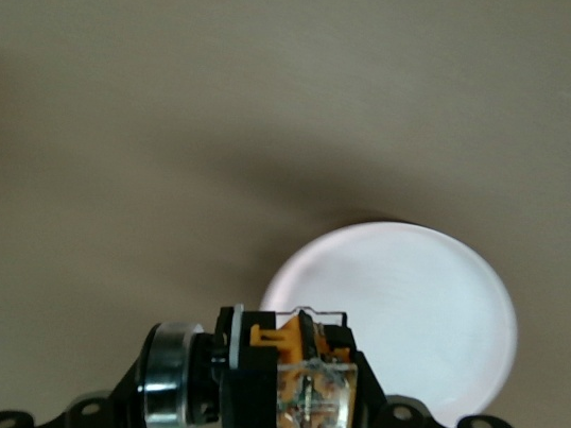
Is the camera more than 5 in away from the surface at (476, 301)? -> Yep
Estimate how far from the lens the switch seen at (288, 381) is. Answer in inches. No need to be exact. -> 5 in.
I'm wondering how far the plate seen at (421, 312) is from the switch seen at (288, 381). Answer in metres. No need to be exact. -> Roughly 0.22 m in a straight line.
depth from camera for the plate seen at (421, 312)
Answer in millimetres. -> Looks like 314 mm.
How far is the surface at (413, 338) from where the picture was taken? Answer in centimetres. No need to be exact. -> 32 cm.
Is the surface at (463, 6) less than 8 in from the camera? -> Nope
